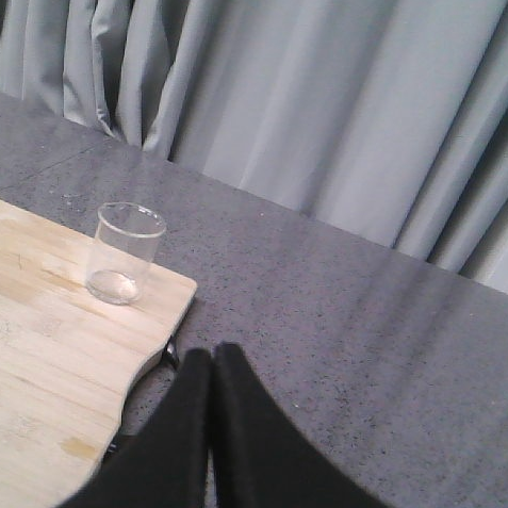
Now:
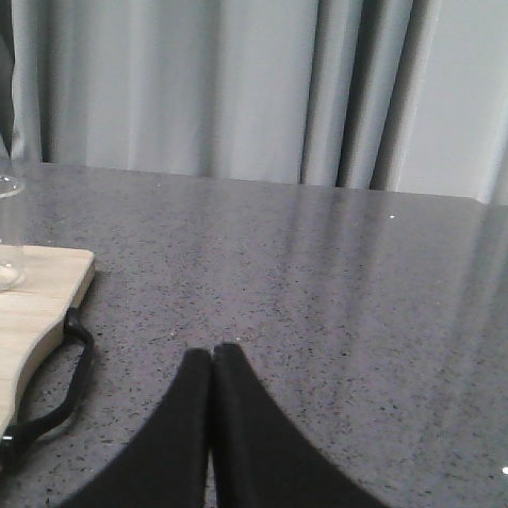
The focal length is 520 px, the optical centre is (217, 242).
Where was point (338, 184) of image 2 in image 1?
[429, 260]
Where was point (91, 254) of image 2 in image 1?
[195, 284]
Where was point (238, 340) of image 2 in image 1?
[296, 407]
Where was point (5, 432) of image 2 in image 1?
[112, 441]
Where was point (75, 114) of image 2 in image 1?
[208, 125]
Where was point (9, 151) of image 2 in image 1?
[142, 143]
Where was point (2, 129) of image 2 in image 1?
[143, 122]
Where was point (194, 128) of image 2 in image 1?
[310, 169]
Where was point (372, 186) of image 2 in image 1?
[462, 272]
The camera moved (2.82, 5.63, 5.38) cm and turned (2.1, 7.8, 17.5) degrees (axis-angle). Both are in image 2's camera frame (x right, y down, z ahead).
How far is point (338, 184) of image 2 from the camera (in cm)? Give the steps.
In image 1: (429, 260)
Lens distortion: small
Corrected for the turn = (429, 260) rotated by (-2.1, -7.8, -17.5) degrees = (350, 226)
Parallax in y = 226 - 184 = 42 px
Pixels from centre = 226 - 242 = -16 px
Depth = (focal length × move down - pixels from centre × move ahead) / parallax = (520 × 5.63 - (-16) × 5.38) / 42 = (2927.6 - (-86.08)) / 42 = 3013.68 / 42 = 71.8 cm
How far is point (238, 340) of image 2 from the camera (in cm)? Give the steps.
In image 1: (296, 407)
Lens distortion: small
Corrected for the turn = (296, 407) rotated by (-2.1, -7.8, -17.5) degrees = (275, 404)
Parallax in y = 404 - 340 = 64 px
Pixels from centre = 404 - 242 = 162 px
Depth = (focal length × move down - pixels from centre × move ahead) / parallax = (520 × 5.63 - 162 × 5.38) / 64 = (2927.6 - 871.56) / 64 = 2056.04 / 64 = 32.1 cm
